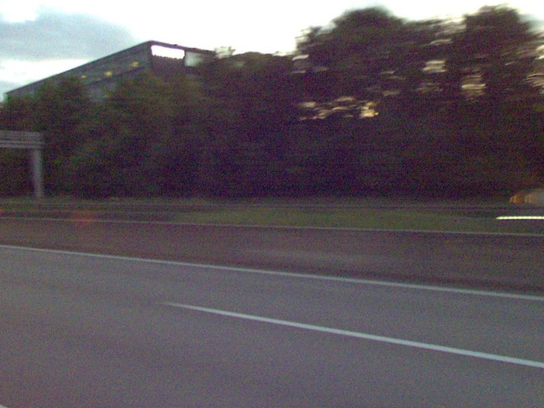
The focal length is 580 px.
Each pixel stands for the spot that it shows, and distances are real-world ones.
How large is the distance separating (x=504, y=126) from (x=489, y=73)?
3.23 m

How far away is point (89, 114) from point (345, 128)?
129 feet

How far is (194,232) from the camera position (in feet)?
45.1

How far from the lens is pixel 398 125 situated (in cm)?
3910

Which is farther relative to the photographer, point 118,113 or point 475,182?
point 118,113

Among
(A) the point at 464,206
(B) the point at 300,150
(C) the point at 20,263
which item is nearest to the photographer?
(C) the point at 20,263

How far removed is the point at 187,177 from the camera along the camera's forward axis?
174 ft

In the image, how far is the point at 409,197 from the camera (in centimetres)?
3785

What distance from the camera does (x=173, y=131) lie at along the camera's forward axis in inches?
2126

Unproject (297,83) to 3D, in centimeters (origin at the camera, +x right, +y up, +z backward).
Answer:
(182, 863, -4303)

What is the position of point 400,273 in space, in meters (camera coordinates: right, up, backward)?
(2.24, -1.19, -10.36)

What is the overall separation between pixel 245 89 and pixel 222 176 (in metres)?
7.20

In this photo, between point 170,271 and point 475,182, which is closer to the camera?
point 170,271

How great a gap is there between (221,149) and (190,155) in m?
5.47

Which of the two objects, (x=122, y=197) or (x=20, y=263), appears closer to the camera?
(x=20, y=263)

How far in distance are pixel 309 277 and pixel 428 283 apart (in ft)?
6.79

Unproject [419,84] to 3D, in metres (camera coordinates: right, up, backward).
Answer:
(10.14, 8.01, -40.49)

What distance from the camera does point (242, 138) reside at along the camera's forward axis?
49.5m

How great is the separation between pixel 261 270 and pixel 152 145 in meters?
44.8

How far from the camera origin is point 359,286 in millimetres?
9560

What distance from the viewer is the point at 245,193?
47.8 meters

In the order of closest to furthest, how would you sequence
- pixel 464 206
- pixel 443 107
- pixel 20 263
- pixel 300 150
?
pixel 20 263, pixel 464 206, pixel 443 107, pixel 300 150

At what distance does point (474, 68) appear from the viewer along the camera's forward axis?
119 ft
